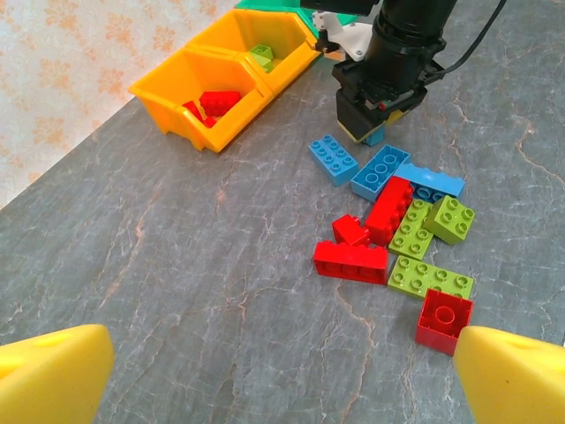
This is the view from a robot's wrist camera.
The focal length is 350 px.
Would the gripper be described as being to the right of the lime green brick at pixel <412, 276>?
[A] No
[B] Yes
Answer: [A]
Which way do we move the blue brick at pixel <328, 154> to line it up with the gripper, right or left in the photo?
[A] right
[B] left
Answer: [B]
Tell me whether the lime green brick at pixel <412, 276> needs to go down or up in the image to reach the blue brick at pixel <328, 154>.
[A] up
[B] down
Answer: [A]
